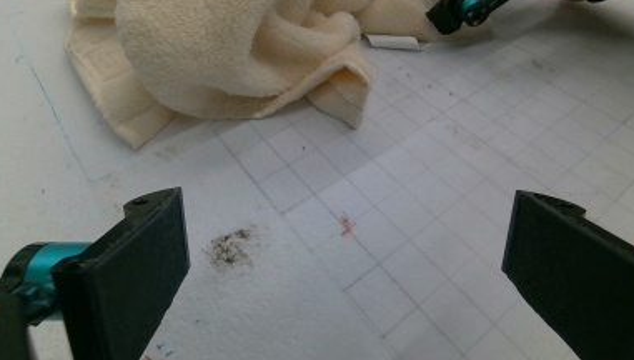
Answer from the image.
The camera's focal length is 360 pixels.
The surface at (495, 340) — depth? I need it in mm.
The depth is 144 mm.
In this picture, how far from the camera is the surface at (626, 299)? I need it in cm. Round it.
It's about 7 cm away.
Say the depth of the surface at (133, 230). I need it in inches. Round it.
I'd estimate 3 in.
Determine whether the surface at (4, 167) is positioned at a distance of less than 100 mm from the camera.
no
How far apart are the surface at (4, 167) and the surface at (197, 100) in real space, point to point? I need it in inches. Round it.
4 in
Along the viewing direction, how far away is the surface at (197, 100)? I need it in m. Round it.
The surface at (197, 100) sits about 0.20 m away.
